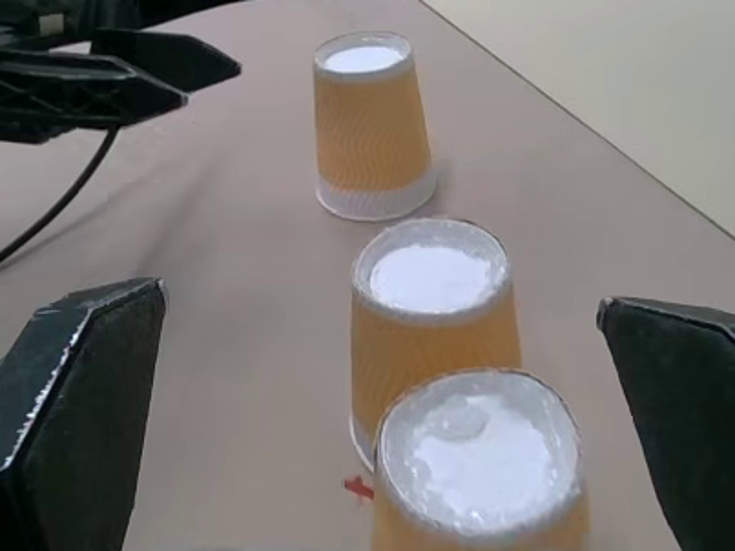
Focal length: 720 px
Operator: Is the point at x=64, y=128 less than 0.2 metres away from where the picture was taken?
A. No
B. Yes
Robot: A
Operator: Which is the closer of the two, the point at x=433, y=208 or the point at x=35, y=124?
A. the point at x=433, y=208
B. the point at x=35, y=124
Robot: B
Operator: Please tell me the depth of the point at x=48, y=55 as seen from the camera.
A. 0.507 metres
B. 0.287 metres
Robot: B
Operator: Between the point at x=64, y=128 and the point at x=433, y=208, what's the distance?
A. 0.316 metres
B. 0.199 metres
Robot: B
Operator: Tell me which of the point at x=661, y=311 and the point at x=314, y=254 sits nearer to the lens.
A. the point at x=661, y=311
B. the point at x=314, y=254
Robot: A
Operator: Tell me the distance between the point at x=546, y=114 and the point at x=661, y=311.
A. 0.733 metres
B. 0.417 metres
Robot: B
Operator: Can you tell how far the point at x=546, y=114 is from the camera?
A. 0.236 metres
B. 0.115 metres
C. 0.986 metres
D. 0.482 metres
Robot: D
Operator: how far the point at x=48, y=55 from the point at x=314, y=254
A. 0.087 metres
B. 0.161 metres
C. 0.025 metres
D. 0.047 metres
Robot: B
